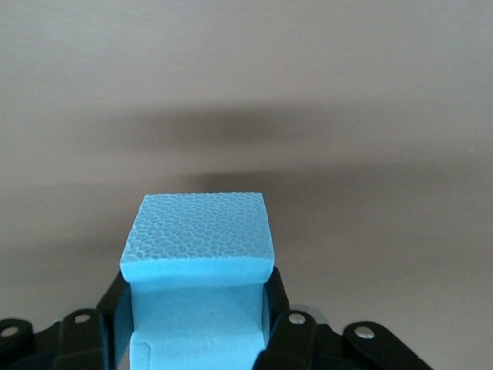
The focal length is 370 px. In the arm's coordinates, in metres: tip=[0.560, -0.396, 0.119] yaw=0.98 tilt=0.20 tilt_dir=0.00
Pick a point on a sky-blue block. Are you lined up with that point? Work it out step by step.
Sky-blue block: pixel (197, 264)
Spot straight below the gripper: (199, 284)
Offset right in the picture ≈ -0.002 m
Offset up in the picture ≈ 0.024 m
Picture right, in the arm's axes = (cos(yaw), sin(yaw)) = (cos(0.98), sin(0.98)) = (0.557, 0.830)
Picture up, in the arm's axes = (-sin(yaw), cos(yaw)) = (-0.830, 0.557)
Move = offset right * picture right + offset up * picture up = -0.002 * (0.557, 0.830) + 0.024 * (-0.830, 0.557) = (-0.021, 0.012) m
New position = tip + move = (0.560, -0.396) + (-0.021, 0.012) = (0.539, -0.384) m
Distance to move = sqrt((-0.021)^2 + 0.012^2) = 0.024 m
Lined up (within 0.02 m)? 0.024 >= 0.02, so no
